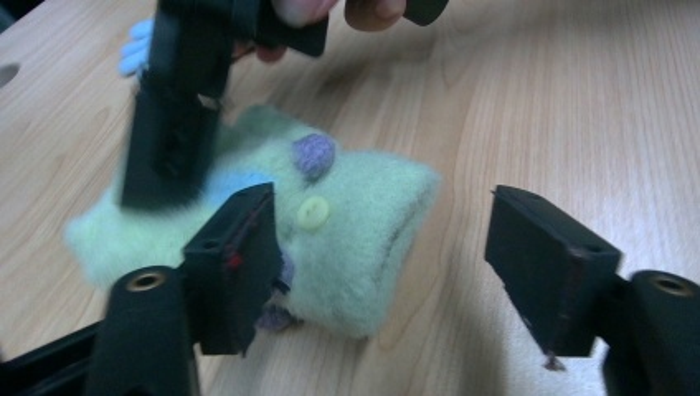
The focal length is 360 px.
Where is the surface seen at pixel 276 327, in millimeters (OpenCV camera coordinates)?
(-25, 45, 124)

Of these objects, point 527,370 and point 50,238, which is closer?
point 527,370

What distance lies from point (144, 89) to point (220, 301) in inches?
2.61

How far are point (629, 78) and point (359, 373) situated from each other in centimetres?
16.8

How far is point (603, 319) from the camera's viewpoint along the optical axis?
0.217 feet

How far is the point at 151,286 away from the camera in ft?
0.213

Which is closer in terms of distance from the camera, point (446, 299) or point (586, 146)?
point (446, 299)

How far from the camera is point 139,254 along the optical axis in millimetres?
96

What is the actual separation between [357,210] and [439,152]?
0.223 feet

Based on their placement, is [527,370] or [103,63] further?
[103,63]

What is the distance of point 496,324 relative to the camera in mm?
113

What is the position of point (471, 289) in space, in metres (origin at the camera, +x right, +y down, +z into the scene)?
(0.041, 0.031, 0.121)

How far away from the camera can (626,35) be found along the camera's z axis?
0.563 ft

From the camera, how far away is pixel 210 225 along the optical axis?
0.246ft

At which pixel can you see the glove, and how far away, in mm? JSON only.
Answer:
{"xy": [347, 223], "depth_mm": 104}

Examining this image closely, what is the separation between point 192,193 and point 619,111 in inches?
6.60

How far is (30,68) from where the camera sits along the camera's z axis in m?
0.313

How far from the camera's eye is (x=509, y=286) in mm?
86
